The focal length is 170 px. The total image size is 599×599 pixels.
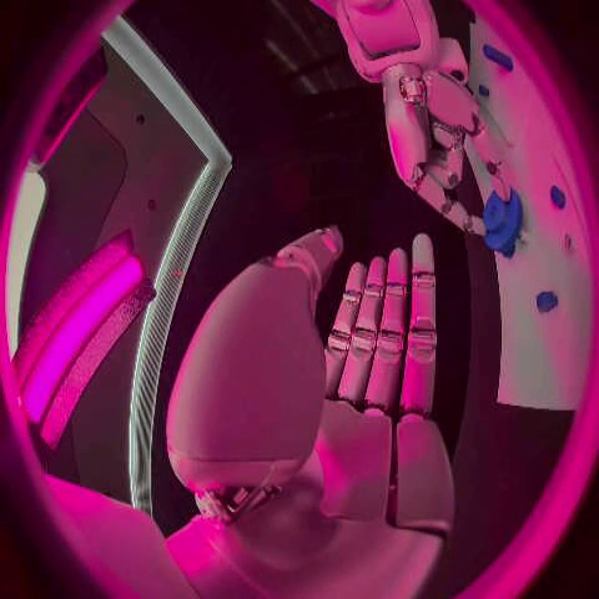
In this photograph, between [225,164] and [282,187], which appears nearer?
[282,187]

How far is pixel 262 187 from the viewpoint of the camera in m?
1.237

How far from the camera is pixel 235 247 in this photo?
44.95 inches

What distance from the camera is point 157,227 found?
46.24 inches

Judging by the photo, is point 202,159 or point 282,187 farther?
point 202,159

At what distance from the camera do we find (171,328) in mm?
1242

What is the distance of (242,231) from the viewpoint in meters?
1.163

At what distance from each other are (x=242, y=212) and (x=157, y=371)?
132.3cm

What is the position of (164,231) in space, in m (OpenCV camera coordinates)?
(-1.267, -0.509, 1.224)

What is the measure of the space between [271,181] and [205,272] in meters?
0.782

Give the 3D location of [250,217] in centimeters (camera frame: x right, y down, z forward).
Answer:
(-37.7, -48.9, 117.5)

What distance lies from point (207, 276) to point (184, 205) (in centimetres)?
79.2

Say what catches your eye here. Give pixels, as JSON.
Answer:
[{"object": "gear", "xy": [503, 221]}]

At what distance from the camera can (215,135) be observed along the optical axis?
5.282ft

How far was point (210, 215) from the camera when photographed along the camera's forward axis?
1509mm

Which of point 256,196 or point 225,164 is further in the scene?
point 225,164

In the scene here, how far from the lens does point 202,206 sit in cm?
150.3

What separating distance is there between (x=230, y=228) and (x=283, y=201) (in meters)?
0.491
